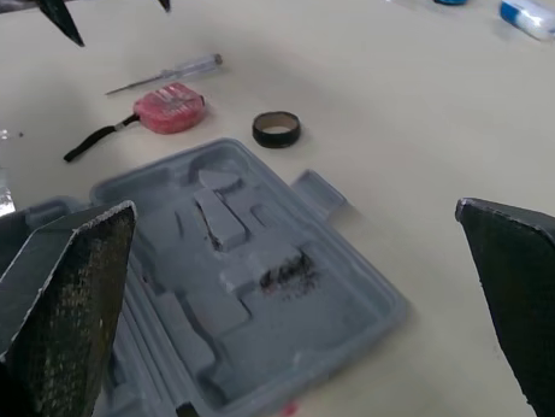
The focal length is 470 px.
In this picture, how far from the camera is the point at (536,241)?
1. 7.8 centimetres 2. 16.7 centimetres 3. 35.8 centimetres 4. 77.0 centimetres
1. 7.8 centimetres
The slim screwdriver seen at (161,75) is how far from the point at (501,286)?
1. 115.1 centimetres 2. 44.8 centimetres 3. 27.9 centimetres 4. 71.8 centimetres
2. 44.8 centimetres
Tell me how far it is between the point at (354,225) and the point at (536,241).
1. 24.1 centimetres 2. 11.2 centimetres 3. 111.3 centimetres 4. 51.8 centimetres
1. 24.1 centimetres
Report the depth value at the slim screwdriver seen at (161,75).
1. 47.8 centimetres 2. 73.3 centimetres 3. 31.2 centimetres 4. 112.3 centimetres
1. 47.8 centimetres
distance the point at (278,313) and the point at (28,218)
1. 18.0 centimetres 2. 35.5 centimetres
1. 18.0 centimetres
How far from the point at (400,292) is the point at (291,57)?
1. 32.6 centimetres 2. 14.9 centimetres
1. 32.6 centimetres
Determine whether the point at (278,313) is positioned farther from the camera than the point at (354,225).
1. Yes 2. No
2. No
